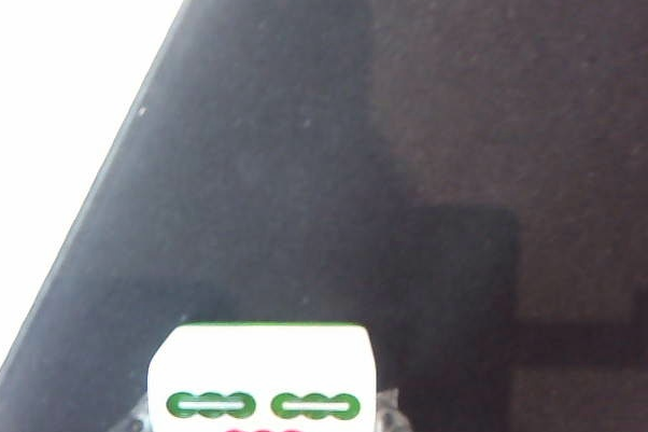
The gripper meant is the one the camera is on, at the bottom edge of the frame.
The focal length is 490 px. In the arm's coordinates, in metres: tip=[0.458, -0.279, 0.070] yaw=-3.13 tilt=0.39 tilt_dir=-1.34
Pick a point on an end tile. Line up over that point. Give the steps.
End tile: at (263, 417)
Where the gripper would land: (264, 421)
Offset right in the picture ≈ 0.000 m
Offset up in the picture ≈ 0.002 m
Picture right, in the arm's axes = (cos(yaw), sin(yaw)) = (cos(-3.13), sin(-3.13)) = (-1.000, -0.012)
Picture up, in the arm's axes = (-sin(yaw), cos(yaw)) = (0.012, -1.000)
Move = offset right * picture right + offset up * picture up = 0.000 * (-1.000, -0.012) + 0.002 * (0.012, -1.000) = (0.000, -0.002) m
New position = tip + move = (0.458, -0.279) + (0.000, -0.002) = (0.458, -0.281) m
Length of the move = sqrt(0.000^2 + (-0.002)^2) = 0.002 m
Lined up already (within 0.02 m)? 0.002 < 0.02, so yes
